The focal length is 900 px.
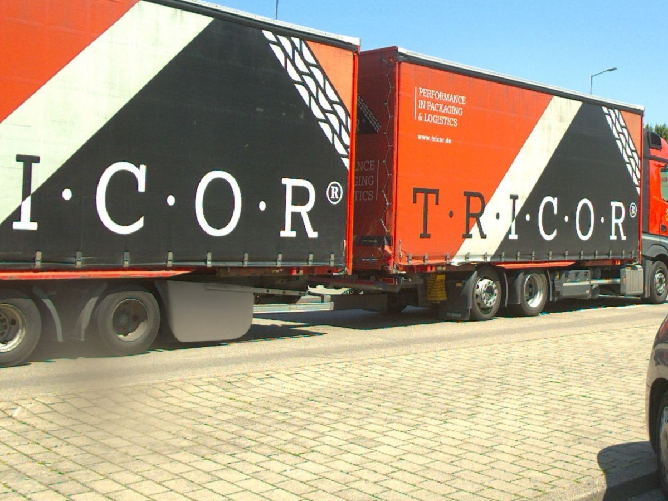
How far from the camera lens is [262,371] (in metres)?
8.55

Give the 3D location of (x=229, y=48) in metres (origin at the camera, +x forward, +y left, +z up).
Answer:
(11.18, 1.28, 2.37)

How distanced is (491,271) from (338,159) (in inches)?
159

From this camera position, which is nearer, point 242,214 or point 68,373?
point 68,373

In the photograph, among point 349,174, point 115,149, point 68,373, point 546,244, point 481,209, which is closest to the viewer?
point 68,373

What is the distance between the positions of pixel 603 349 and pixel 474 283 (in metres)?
4.39

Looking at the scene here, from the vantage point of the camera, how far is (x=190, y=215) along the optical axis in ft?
35.5

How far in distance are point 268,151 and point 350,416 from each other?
5.46 m

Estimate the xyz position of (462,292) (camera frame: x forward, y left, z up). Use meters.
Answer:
(14.40, -2.07, -0.64)

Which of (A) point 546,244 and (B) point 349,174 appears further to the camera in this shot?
(A) point 546,244

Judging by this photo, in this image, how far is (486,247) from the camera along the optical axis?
14.7 m

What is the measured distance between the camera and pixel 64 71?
9.72 metres

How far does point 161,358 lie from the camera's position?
33.8 ft

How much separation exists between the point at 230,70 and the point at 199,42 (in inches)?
19.2

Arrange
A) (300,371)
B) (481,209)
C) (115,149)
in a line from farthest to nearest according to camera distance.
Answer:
(481,209)
(115,149)
(300,371)

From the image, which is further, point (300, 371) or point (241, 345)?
point (241, 345)

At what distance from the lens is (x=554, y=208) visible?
52.7ft

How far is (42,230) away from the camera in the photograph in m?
9.62

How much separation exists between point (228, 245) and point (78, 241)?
203 centimetres

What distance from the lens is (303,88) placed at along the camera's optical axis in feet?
39.3

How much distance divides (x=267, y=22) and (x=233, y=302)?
359 centimetres

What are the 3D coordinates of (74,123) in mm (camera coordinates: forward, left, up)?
(9799, 2728, 1281)

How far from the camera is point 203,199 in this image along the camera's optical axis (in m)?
10.9
